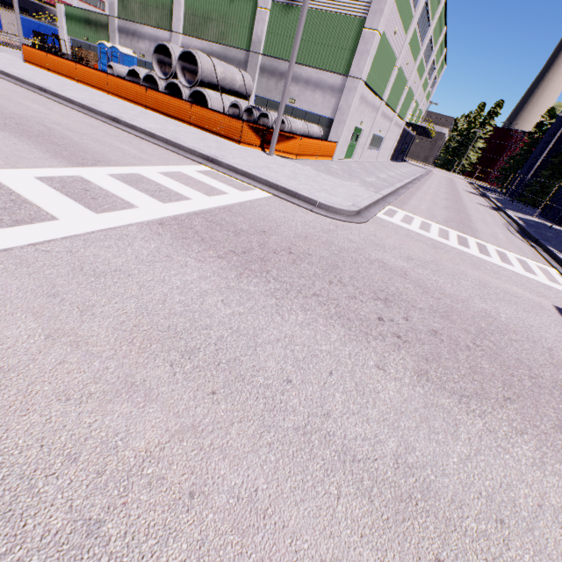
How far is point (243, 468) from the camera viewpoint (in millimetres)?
2107

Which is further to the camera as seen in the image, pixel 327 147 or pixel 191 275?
pixel 327 147

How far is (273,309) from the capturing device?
3.86 m

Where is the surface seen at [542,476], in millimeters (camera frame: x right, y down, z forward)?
(2555, 1911, 2748)

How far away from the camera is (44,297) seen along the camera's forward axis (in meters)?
2.97

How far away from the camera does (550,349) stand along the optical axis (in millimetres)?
5047

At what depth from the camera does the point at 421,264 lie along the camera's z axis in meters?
7.01

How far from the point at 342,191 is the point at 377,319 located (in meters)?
7.69

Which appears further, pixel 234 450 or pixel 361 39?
pixel 361 39

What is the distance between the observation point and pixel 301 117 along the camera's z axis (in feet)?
69.3

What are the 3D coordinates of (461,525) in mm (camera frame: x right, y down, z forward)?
(1399, 1895, 2178)

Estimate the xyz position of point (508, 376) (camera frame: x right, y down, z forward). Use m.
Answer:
(3.25, 1.36, 4.01)

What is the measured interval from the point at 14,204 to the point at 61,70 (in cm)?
2118

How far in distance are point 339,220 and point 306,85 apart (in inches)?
668

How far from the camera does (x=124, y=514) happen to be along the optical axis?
5.65 ft

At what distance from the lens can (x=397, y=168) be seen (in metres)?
34.3

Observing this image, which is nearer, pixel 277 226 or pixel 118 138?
pixel 277 226

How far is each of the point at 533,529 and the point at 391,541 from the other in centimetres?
135

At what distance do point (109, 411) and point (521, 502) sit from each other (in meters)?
3.58

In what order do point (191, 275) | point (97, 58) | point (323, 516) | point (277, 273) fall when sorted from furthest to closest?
1. point (97, 58)
2. point (277, 273)
3. point (191, 275)
4. point (323, 516)

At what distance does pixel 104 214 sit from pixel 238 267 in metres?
2.54

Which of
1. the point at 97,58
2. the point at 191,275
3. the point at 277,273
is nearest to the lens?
the point at 191,275

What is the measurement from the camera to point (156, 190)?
21.1 feet
